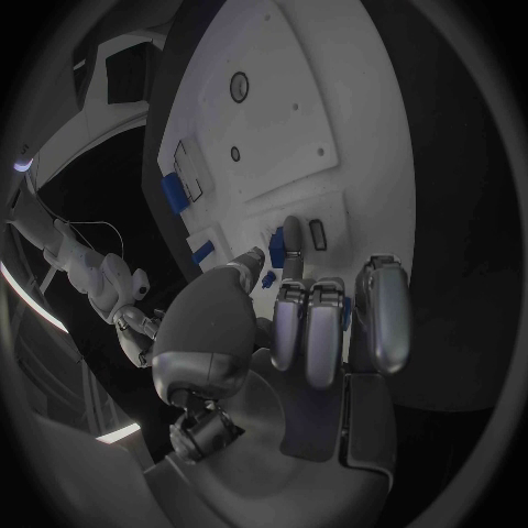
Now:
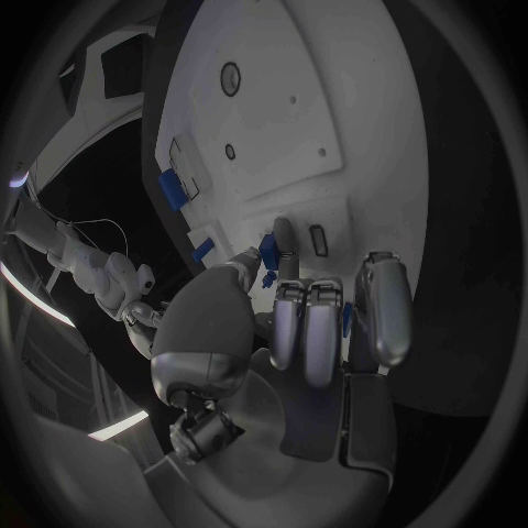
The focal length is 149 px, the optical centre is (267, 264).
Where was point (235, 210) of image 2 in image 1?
[237, 212]
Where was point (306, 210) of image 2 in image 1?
[306, 206]
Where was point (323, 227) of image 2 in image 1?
[322, 221]
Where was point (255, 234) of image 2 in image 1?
[256, 234]
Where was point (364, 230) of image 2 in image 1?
[360, 223]
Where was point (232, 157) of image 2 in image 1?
[237, 159]
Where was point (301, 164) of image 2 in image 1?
[302, 163]
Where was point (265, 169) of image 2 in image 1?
[268, 169]
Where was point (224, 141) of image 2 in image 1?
[230, 144]
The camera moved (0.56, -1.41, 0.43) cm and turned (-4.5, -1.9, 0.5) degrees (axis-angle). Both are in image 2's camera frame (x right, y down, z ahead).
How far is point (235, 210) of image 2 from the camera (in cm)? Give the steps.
Same point in image 1: (237, 212)
Lens distortion: too large to triangulate
Estimated depth ≈ 16.9 cm
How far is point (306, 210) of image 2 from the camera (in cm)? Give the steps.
Same point in image 1: (306, 206)
Lens distortion: too large to triangulate
Estimated depth ≈ 10.3 cm
